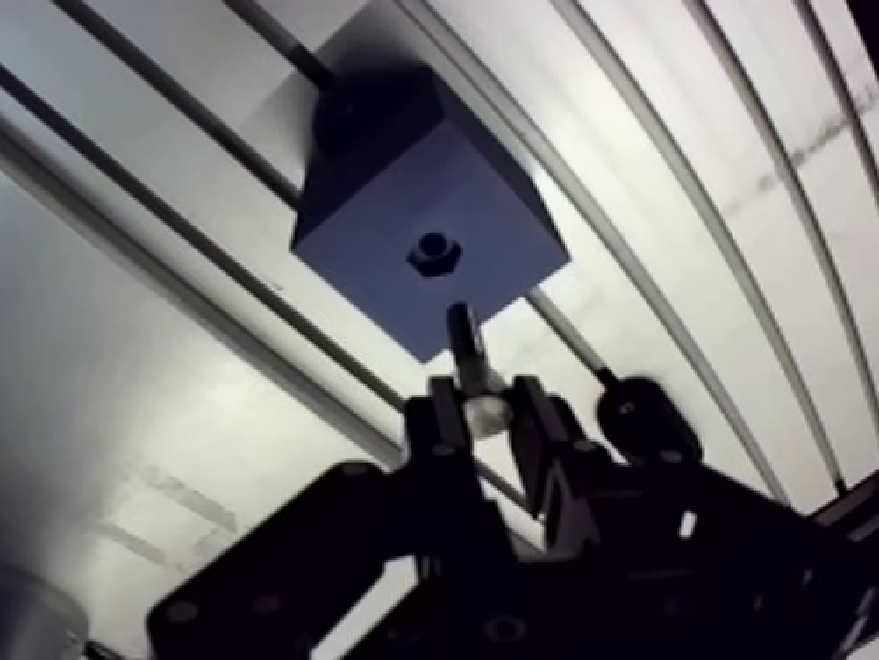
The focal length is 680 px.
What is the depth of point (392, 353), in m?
0.360
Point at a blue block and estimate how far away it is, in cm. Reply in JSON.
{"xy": [423, 225], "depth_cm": 23.5}
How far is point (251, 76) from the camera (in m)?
0.270
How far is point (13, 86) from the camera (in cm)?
27.0
